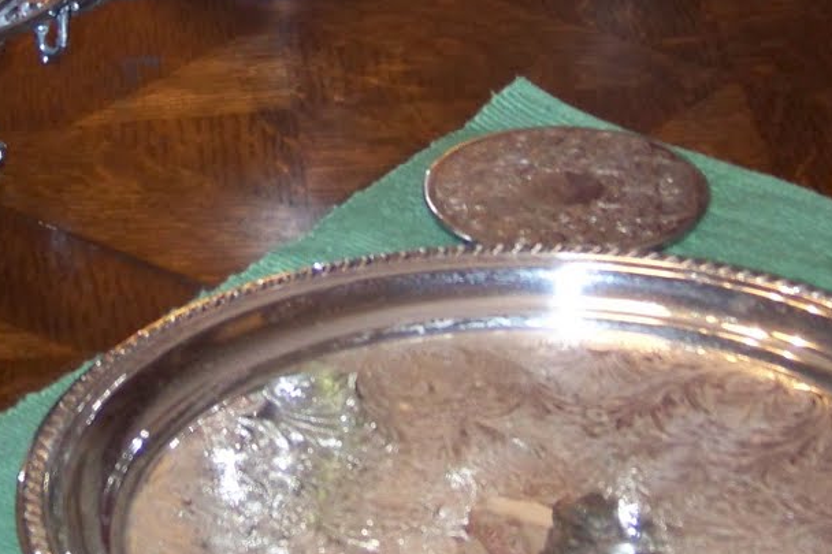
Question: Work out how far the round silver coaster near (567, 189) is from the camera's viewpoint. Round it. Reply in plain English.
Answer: Relative to the camera, the round silver coaster near (567, 189) sits at a depth of 1.6 m.

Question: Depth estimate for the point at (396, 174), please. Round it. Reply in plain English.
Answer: The estimated depth of the point at (396, 174) from the camera is 1.6 m.

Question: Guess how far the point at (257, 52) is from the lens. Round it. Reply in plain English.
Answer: Measured from the camera, the point at (257, 52) is 1.7 m away.

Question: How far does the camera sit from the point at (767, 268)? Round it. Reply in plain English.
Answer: The camera is separated from the point at (767, 268) by 1.5 m.

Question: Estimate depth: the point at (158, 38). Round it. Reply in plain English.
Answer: In this image, the depth of the point at (158, 38) is roughly 1.7 m.

